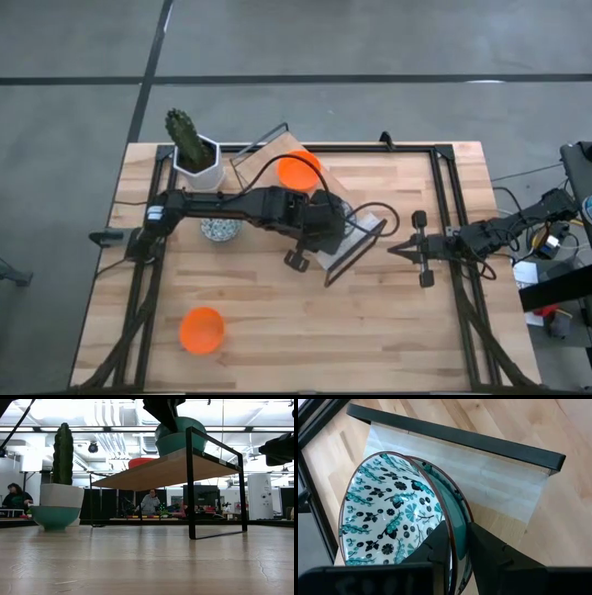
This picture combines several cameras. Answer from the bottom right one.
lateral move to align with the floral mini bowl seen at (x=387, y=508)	Left: 0.064 meters.
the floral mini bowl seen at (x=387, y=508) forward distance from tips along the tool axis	0.051 meters.
